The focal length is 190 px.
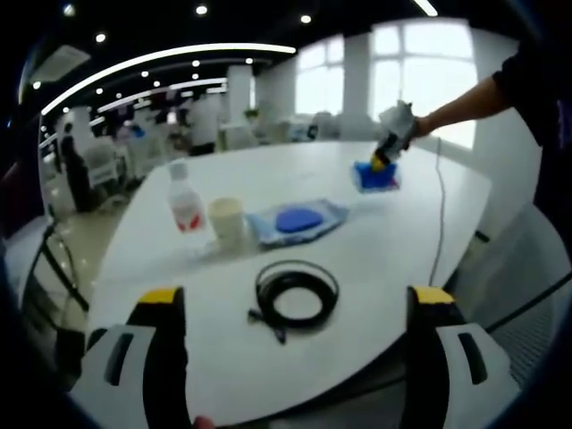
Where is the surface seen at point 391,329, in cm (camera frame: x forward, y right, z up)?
(19.5, 13.4, -16.1)

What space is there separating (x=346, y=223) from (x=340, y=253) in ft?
0.347

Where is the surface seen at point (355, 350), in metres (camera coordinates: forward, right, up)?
(0.176, 0.075, -0.171)

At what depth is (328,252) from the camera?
13.39 inches

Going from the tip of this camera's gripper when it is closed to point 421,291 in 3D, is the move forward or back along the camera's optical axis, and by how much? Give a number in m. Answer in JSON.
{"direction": "back", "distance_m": 0.044}

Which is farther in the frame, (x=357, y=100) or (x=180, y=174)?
(x=357, y=100)

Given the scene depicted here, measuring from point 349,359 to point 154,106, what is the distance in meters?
3.514

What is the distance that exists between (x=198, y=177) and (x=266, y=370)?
2.357ft

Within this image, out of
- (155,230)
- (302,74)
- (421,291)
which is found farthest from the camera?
(302,74)

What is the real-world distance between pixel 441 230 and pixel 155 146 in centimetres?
265.4

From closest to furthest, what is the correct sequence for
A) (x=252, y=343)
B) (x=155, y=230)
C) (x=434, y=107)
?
1. (x=252, y=343)
2. (x=155, y=230)
3. (x=434, y=107)

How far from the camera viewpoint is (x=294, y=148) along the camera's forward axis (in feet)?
3.732

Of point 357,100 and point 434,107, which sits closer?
point 434,107

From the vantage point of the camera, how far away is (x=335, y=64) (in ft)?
9.359

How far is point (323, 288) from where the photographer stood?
260 mm

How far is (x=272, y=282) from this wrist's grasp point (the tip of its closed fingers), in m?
0.153

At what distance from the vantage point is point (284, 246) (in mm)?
355

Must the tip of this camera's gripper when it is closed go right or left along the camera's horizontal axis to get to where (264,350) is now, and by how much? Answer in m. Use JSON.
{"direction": "left", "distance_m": 0.031}

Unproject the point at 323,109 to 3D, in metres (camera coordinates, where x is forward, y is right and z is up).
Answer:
(3.539, 0.641, 2.106)

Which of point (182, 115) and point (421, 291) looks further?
point (182, 115)

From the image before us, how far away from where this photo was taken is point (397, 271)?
0.951 ft

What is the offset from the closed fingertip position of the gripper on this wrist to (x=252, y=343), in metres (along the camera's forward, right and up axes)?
(0.063, -0.047, -0.112)

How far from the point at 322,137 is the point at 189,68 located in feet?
16.011

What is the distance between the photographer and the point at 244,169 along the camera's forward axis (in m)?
0.767

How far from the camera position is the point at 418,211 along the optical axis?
47.8 centimetres

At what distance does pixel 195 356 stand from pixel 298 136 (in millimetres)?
3097

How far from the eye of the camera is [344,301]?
0.806ft
